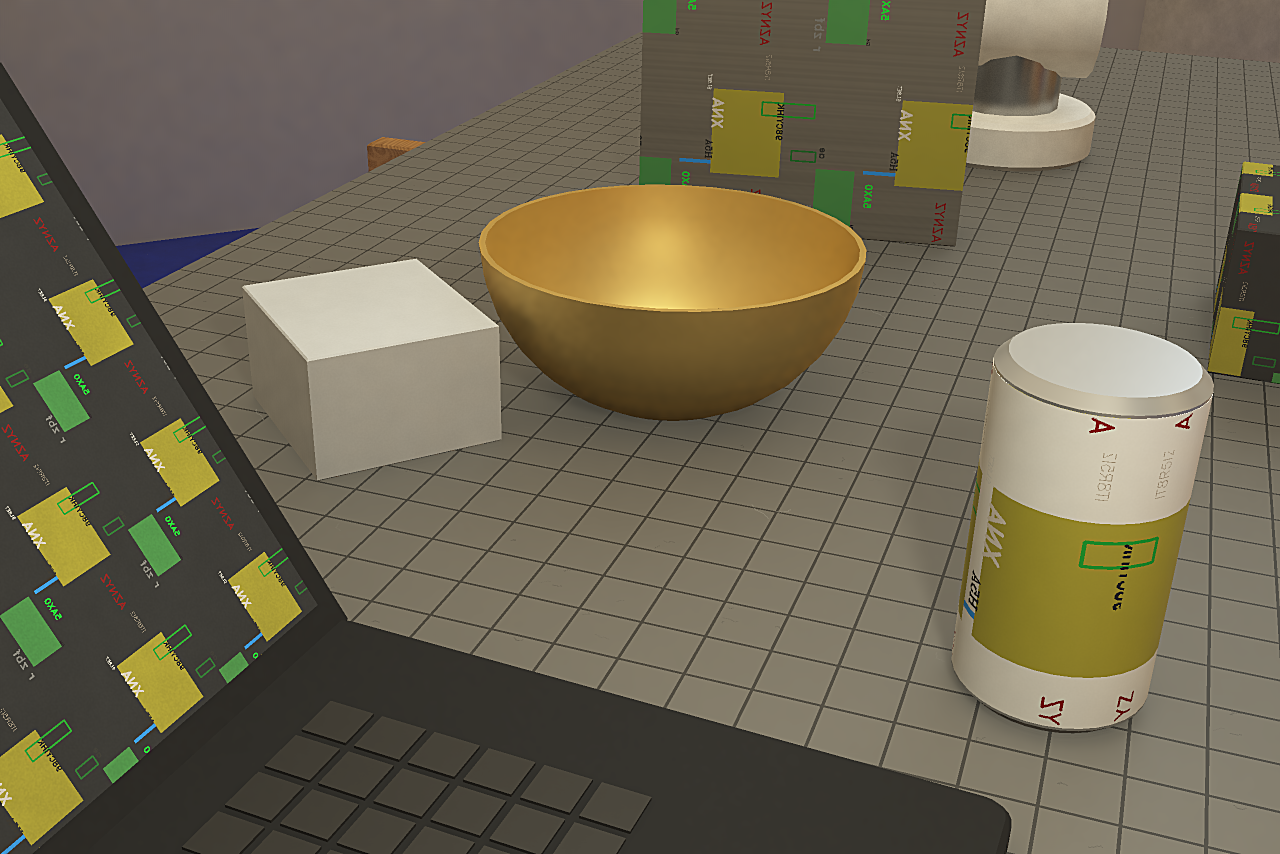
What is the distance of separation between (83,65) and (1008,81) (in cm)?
259.2

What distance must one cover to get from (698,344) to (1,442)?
28.6 cm

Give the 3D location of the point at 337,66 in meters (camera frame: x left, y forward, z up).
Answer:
(0.710, 3.391, 0.846)

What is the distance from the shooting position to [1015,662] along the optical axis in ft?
1.53

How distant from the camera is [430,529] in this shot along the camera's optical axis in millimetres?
585

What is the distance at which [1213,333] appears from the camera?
2.499 ft

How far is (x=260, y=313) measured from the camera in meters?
0.65

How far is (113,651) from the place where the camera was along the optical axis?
0.43 m

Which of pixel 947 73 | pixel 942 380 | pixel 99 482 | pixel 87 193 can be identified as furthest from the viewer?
pixel 87 193

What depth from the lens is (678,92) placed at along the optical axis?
2.971 ft

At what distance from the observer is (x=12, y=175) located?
45.5cm

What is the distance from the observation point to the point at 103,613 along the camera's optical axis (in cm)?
42.9

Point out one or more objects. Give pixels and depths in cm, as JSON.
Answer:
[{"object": "bowl", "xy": [671, 271], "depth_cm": 76.8}]

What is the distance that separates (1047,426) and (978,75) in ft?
2.34

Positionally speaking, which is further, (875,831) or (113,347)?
(113,347)

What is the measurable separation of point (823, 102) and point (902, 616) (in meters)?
0.45

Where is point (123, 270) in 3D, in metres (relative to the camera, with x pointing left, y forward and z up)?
(0.171, 0.479, 0.052)

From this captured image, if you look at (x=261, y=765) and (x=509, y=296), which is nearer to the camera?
(x=261, y=765)
